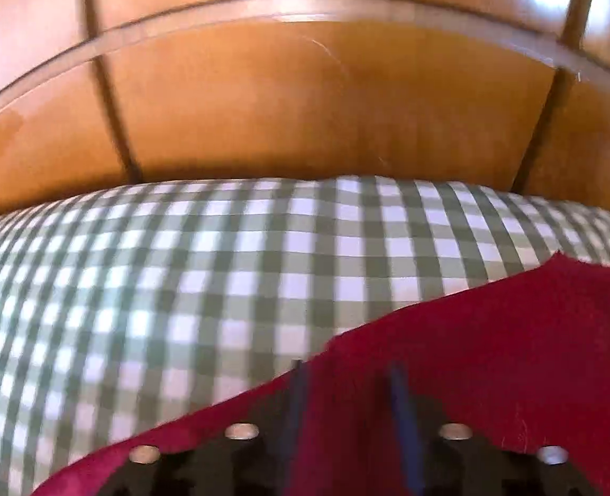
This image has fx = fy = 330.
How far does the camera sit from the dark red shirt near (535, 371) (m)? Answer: It's about 0.126 m away.
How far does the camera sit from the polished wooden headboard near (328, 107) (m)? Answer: It's about 0.258 m away.
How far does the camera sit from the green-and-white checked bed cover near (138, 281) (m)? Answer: It's about 0.171 m away.
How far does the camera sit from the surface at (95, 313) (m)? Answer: It's about 0.158 m away.
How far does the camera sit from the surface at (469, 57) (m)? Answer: It's about 0.213 m away.
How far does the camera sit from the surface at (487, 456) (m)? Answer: It's about 0.060 m away.
